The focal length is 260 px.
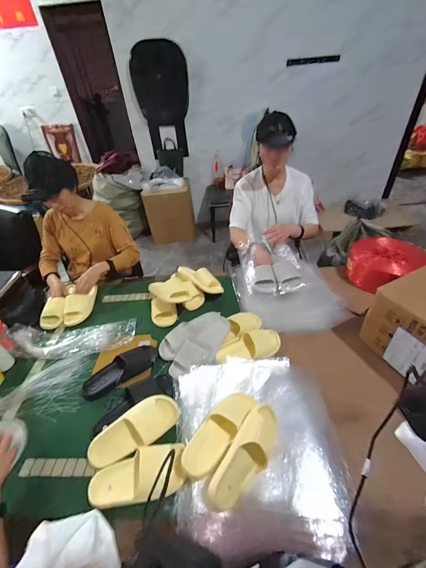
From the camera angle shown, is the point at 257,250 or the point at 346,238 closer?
the point at 257,250

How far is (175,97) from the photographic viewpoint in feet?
6.44

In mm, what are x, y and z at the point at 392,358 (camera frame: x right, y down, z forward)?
(533, 220, 779)

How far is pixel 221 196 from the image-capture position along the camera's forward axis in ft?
7.60

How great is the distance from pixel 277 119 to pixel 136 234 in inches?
64.40

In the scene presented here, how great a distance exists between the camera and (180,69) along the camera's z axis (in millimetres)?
1850

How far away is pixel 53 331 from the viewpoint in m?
1.02

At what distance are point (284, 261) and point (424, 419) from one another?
92.3 cm

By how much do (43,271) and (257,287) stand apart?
1008mm

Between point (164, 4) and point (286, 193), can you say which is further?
point (164, 4)

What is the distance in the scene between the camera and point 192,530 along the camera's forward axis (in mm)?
557

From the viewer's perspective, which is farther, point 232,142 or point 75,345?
point 232,142

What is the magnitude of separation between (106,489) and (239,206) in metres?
1.15

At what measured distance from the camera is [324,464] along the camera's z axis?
61.7 cm

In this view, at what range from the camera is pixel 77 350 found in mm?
956

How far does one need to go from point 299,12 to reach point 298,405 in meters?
2.27

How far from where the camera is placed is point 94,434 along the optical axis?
0.72 m

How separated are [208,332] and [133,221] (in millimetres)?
1739

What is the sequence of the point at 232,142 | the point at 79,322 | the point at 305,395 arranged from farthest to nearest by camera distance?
the point at 232,142, the point at 79,322, the point at 305,395

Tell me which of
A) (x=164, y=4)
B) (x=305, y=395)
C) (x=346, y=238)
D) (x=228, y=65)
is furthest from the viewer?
(x=228, y=65)

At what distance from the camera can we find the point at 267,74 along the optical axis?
6.089 ft

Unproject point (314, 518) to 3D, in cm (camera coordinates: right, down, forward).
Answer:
(21.5, 49.6, 55.5)

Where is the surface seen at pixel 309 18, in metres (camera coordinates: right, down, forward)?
(0.608, -1.678, 1.660)
